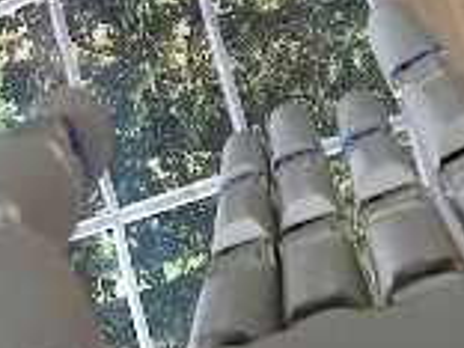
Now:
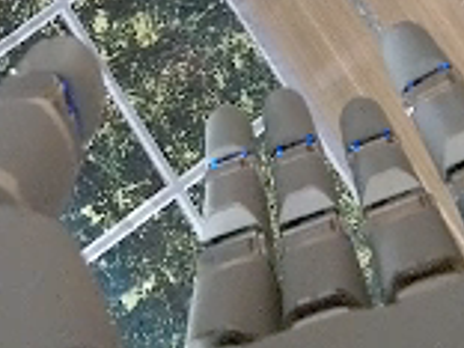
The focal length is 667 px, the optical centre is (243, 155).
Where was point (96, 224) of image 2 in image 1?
[160, 181]
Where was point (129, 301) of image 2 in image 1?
[171, 272]
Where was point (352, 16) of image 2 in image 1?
out of view
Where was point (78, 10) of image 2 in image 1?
out of view
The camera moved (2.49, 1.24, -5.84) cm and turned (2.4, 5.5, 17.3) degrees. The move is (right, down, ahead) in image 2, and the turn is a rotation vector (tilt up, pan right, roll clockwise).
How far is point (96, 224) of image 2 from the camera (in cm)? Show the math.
Match in image 1: (160, 181)
Lens distortion: small, but non-square pixels can throw off triangulation
Depth by eye ~ 62.6 cm
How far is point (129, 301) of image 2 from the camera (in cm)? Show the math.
Match in image 1: (171, 272)
Lens distortion: small, but non-square pixels can throw off triangulation
Depth by eye ~ 62.2 cm
